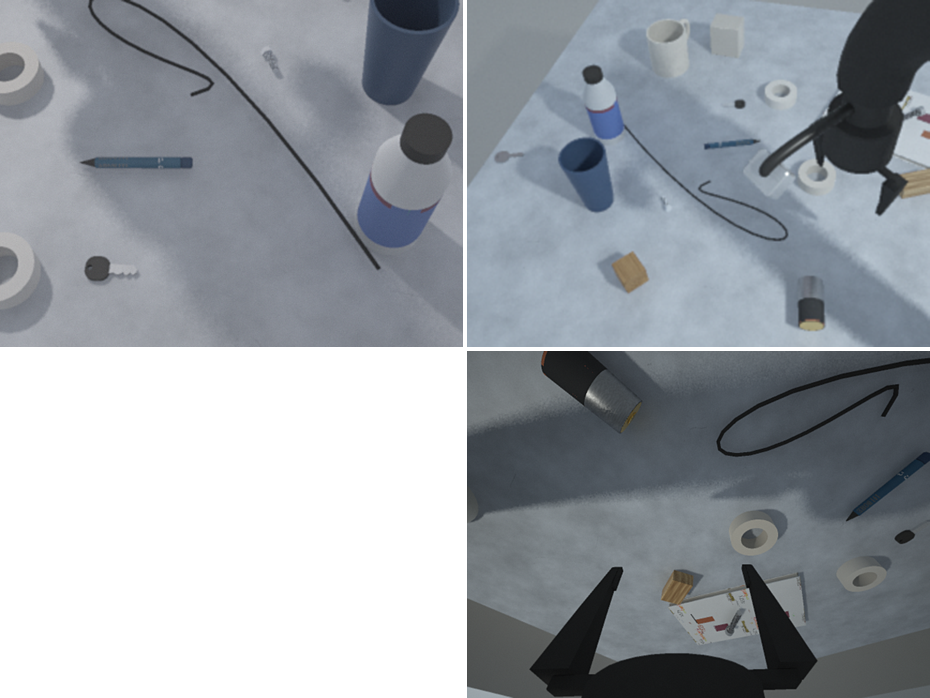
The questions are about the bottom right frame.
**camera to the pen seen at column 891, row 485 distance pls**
21.7 centimetres

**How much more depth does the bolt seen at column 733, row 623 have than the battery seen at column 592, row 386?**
20.8 centimetres

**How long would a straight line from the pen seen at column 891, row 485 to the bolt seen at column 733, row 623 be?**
29.1 centimetres

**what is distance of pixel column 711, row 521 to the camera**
25.2 centimetres

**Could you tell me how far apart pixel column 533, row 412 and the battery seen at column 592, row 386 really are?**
8.1 centimetres

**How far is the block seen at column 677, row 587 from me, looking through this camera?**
29.6 centimetres

